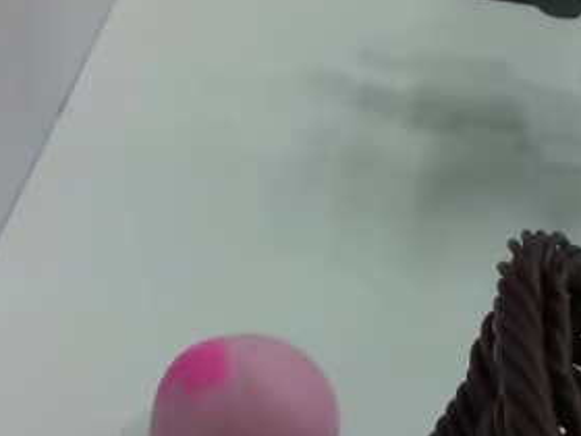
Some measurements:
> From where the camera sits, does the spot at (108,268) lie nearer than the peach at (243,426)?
nope
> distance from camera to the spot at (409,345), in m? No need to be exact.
0.55 meters
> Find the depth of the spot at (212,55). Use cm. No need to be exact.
72 centimeters
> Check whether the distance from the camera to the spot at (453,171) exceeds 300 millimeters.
yep
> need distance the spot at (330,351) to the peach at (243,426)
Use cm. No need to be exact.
13 centimeters
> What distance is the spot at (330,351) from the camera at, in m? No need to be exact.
0.54 meters
